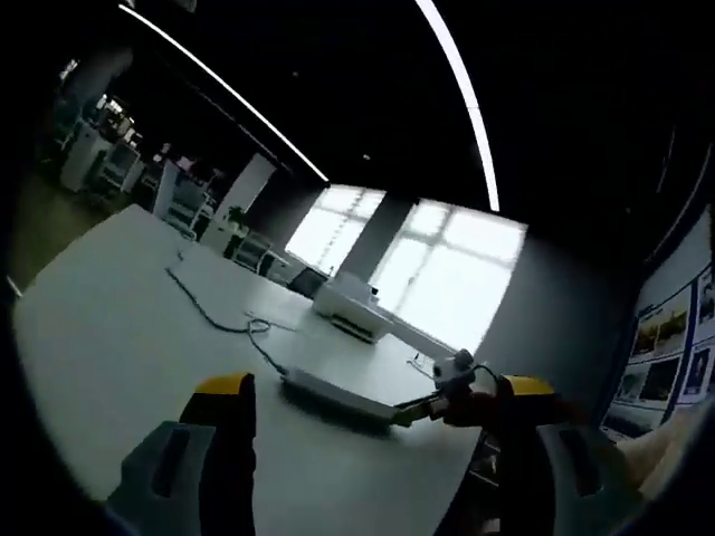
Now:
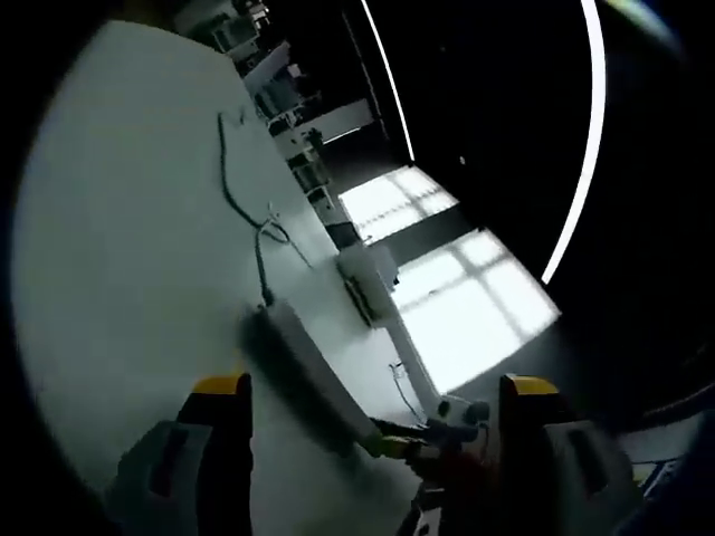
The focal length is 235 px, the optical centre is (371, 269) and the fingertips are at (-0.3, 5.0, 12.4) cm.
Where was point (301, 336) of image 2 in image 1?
[322, 384]
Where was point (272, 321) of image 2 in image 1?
[296, 383]
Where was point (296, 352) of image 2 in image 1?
[327, 395]
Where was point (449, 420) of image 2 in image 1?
[444, 377]
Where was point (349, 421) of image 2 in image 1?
[381, 415]
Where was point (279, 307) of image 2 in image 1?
[294, 373]
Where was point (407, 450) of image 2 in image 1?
[425, 410]
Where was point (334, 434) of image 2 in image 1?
[377, 429]
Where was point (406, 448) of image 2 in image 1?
[422, 409]
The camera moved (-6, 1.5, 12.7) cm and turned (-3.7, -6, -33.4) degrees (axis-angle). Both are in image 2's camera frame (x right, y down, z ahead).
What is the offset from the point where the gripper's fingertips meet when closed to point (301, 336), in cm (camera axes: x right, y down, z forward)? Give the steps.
In image 1: (322, 384)
Lens distortion: too large to triangulate
Depth ≈ 19.7 cm
Right of the camera ≈ -6.3 cm
Down from the camera ≈ 6.0 cm
Offset = (right, down, depth) − fingertips = (-6.3, 6.0, 19.7) − (-0.3, 5.0, 12.4) = (-6.0, 1.0, 7.3) cm
Is that point where the fingertips would close? no
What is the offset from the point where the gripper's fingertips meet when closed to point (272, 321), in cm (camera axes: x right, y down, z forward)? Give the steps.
In image 1: (296, 383)
Lens distortion: too large to triangulate
Depth ≈ 18.7 cm
Right of the camera ≈ -8.7 cm
Down from the camera ≈ 4.5 cm
Offset = (right, down, depth) − fingertips = (-8.7, 4.5, 18.7) − (-0.3, 5.0, 12.4) = (-8.4, -0.5, 6.3) cm
Is that point where the fingertips would close? no
